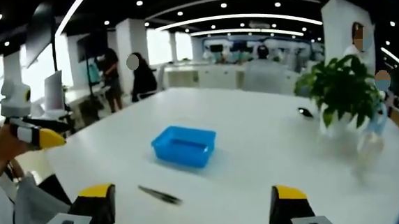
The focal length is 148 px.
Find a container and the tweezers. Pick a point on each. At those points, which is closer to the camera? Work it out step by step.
Container: pixel (183, 144), depth ≈ 49.3 cm
Tweezers: pixel (160, 195), depth ≈ 30.5 cm
Compare the depths: 30.5 < 49.3
Answer: tweezers
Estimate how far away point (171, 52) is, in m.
5.41
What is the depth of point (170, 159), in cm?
42.6
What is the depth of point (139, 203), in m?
0.28
